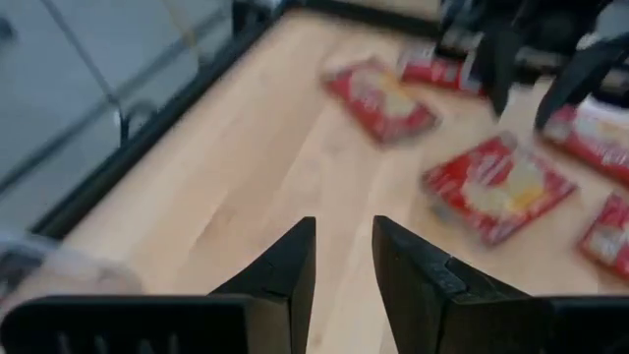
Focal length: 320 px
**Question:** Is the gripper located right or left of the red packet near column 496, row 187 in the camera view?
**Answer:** left

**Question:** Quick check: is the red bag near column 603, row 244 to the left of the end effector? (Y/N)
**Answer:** N

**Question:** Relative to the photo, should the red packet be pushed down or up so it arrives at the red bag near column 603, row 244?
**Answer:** down

